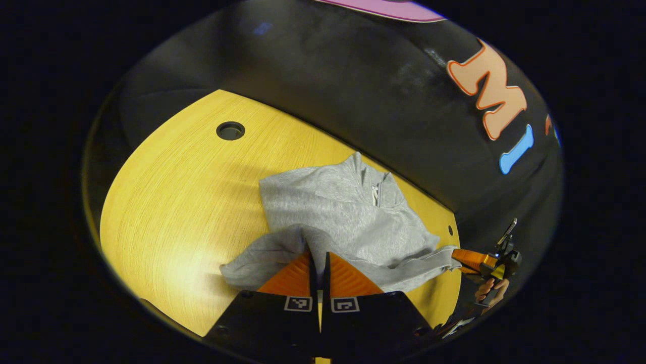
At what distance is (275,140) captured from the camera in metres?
0.281

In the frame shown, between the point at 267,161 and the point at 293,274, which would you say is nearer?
the point at 293,274

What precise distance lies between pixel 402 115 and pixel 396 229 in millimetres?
263

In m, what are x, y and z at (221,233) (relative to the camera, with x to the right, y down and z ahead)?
(-0.122, 0.066, 0.159)

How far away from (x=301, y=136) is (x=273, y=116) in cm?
8.4

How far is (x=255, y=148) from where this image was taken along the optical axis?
0.818ft

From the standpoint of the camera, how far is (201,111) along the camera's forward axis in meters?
0.221

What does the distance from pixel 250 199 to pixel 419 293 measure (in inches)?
15.91

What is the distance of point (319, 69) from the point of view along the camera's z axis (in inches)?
8.89

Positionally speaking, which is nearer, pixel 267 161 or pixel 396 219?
pixel 267 161

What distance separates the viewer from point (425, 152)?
1.115 ft

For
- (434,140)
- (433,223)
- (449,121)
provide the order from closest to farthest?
1. (449,121)
2. (434,140)
3. (433,223)

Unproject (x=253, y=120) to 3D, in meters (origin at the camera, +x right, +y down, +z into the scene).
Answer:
(-0.140, -0.147, 0.279)

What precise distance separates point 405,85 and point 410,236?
13.78 inches

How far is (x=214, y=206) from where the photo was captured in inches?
6.74

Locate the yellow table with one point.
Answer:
(176, 202)

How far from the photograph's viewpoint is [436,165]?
0.362m

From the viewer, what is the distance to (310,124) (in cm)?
35.7
